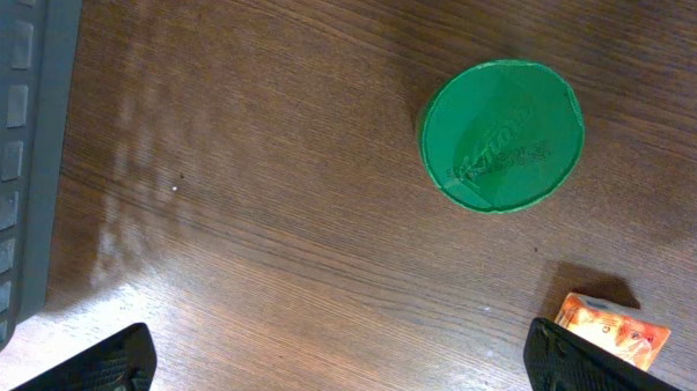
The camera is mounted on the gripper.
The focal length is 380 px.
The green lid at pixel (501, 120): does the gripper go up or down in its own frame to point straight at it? Up.
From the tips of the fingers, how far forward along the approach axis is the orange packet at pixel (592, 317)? 10.7 centimeters.
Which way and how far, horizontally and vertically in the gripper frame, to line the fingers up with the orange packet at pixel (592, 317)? 15.5 centimeters to the right, 8.9 centimeters down.
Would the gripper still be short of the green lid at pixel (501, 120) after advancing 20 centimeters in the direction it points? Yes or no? No.
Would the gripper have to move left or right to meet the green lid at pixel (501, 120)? Right.
